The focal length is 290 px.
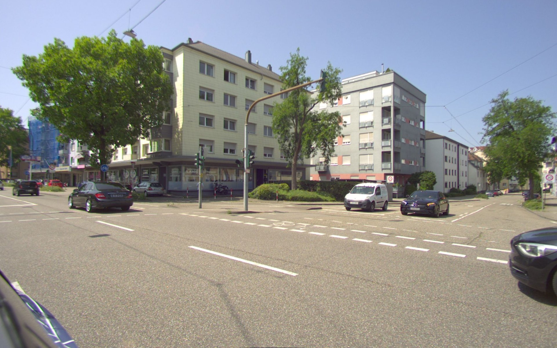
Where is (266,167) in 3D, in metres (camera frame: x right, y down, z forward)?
(-0.93, -0.71, 36.48)

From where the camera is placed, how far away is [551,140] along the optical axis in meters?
32.1

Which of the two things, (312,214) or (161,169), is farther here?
(161,169)

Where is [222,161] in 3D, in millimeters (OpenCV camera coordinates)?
(-6035, -1366, 33721)

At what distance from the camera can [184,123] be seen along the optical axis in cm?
3038

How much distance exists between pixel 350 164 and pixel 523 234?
4165cm

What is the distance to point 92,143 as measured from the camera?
2591 cm

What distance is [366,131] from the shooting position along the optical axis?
166 ft

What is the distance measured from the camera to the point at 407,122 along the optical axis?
52191 millimetres

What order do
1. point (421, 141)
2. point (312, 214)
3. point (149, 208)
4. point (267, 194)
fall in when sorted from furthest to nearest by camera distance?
point (421, 141) > point (267, 194) > point (149, 208) > point (312, 214)

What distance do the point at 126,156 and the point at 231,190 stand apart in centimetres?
1872

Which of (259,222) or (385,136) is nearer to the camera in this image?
(259,222)

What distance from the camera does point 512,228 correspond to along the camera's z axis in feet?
45.0

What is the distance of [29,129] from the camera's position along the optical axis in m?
70.0

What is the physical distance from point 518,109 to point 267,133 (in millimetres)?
30429

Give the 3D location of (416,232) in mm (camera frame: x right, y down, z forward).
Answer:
(5138, 2077, 10461)

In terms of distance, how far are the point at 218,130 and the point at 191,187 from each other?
7.27 metres

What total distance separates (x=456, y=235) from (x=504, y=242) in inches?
53.6

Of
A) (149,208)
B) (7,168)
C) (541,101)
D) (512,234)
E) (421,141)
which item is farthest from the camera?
(7,168)

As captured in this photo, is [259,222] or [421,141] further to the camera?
[421,141]

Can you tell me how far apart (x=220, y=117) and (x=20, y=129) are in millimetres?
72355

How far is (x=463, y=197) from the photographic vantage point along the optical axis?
65061 mm

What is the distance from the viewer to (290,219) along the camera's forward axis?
13663mm
